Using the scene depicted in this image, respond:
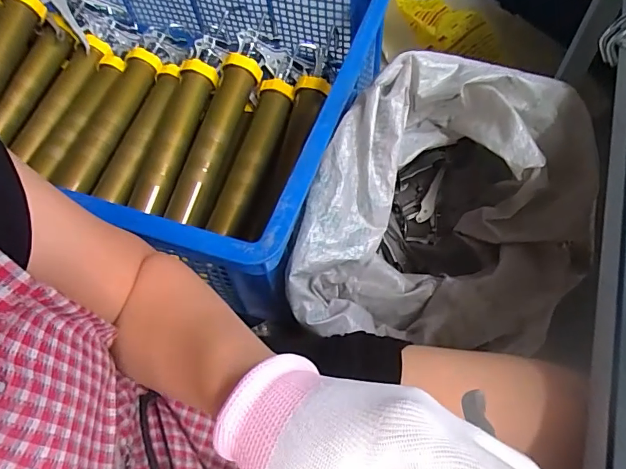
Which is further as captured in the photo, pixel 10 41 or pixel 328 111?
pixel 10 41

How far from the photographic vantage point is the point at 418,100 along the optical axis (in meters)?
0.57

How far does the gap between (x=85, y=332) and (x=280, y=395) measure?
13.6 centimetres

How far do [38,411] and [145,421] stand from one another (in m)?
0.14

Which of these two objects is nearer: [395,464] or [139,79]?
[395,464]

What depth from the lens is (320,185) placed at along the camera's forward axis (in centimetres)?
52.4

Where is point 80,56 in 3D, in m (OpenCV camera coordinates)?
(-0.442, -0.339, 0.879)

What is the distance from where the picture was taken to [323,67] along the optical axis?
776mm

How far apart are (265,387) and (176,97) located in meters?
0.69

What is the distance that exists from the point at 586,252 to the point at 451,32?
791 mm

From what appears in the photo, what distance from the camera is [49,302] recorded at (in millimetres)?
223

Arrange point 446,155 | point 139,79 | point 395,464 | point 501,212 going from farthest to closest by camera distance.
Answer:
point 139,79 → point 446,155 → point 501,212 → point 395,464

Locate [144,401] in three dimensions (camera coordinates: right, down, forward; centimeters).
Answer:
(-13.0, 12.9, 35.4)

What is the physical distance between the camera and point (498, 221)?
0.58 metres

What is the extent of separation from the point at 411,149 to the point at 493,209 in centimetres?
13.4

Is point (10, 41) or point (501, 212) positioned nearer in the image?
point (501, 212)

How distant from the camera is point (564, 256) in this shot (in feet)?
1.78

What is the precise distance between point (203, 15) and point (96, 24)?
22.0 cm

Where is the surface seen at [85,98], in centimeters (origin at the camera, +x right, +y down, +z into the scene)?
(-40.4, -24.2, 82.1)

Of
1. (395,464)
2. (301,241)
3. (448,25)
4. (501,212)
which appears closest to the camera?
(395,464)

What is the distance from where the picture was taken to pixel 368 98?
1.731ft

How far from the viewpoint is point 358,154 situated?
1.747 feet

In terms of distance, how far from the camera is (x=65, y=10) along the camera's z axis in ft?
2.88
